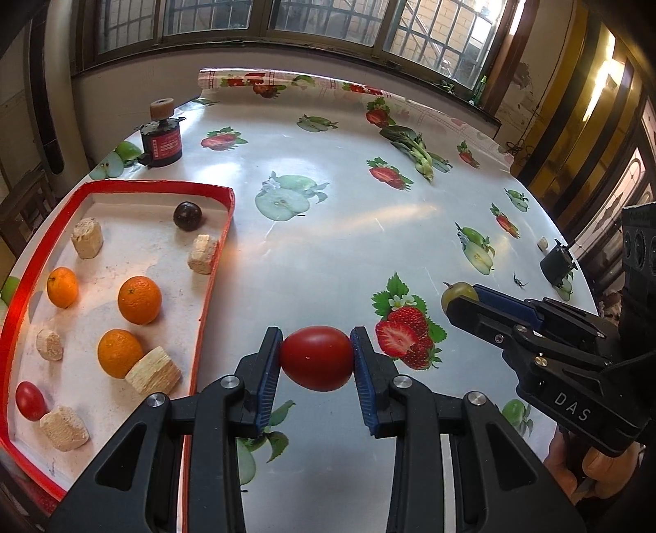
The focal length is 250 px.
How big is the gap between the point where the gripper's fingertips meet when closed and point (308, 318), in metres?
0.07

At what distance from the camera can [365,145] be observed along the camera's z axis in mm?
417

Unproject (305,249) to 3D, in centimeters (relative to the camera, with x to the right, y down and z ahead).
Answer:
(-0.9, -1.8, 23.9)

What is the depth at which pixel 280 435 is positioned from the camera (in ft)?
0.46

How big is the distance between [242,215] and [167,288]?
0.356ft

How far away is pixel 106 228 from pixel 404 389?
0.29 metres

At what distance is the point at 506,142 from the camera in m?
1.02

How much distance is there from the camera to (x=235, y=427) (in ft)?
0.21

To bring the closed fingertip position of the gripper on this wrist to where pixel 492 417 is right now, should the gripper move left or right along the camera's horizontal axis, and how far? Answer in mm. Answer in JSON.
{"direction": "right", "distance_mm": 54}

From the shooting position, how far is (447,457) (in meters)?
0.14

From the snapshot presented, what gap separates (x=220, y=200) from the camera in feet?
0.77

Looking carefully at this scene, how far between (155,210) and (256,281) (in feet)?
0.46

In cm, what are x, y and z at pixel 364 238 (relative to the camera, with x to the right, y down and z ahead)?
(5.3, -3.3, 26.4)

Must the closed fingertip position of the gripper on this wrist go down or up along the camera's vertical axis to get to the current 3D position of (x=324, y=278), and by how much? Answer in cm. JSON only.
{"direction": "up", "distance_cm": 2.7}

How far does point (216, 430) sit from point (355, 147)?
442 millimetres

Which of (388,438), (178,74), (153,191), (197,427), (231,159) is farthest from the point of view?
(178,74)

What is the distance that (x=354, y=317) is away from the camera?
205 millimetres

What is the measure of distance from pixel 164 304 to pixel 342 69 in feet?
4.23

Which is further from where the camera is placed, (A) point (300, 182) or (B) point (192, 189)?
(A) point (300, 182)

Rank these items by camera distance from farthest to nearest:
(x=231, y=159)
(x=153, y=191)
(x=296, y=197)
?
1. (x=231, y=159)
2. (x=296, y=197)
3. (x=153, y=191)

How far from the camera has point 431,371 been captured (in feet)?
0.61

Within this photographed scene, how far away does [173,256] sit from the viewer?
0.20m

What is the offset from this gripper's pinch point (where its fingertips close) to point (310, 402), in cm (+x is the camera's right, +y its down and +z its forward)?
(-0.3, 5.7, 2.7)

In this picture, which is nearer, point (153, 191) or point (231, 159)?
point (153, 191)

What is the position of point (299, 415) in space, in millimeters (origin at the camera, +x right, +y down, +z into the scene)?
(-10, 99, 150)

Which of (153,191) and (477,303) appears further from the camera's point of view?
(153,191)

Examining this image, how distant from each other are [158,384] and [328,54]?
1349 mm
